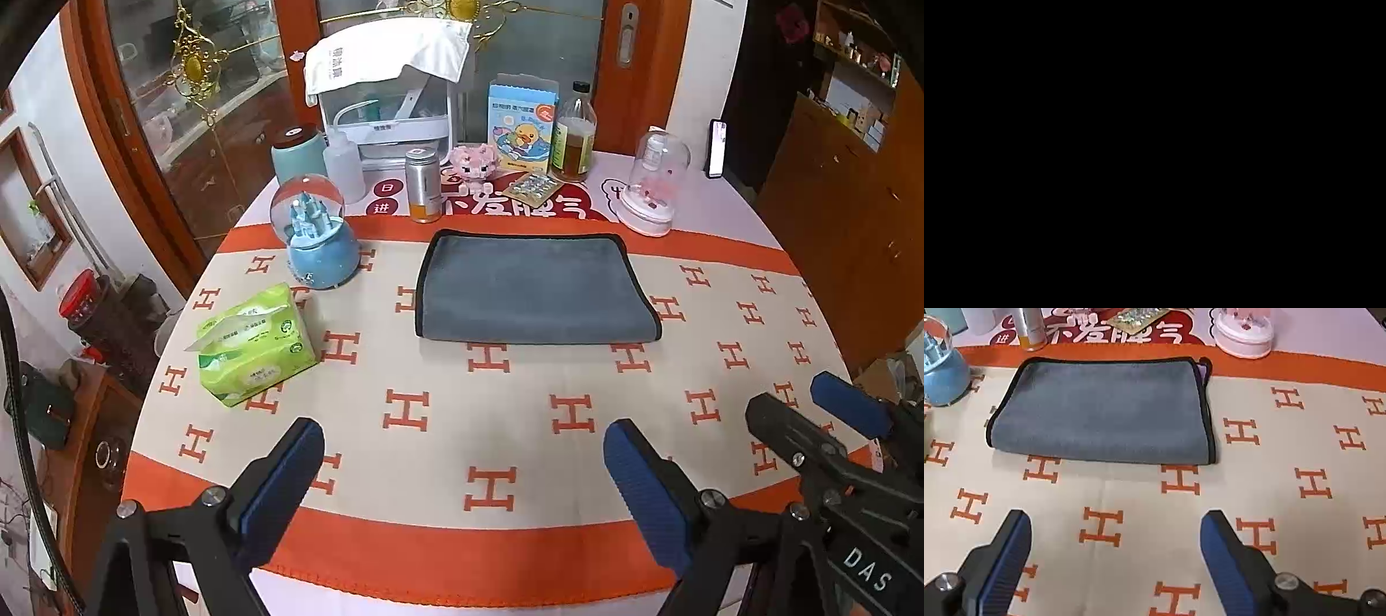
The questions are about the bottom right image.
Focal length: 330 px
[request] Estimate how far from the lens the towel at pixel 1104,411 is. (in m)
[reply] 0.451 meters
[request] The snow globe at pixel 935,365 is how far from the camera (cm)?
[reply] 46.4 centimeters
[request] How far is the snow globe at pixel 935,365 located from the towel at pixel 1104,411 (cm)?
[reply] 27.9 centimeters
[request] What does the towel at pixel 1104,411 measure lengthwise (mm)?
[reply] 300 millimeters
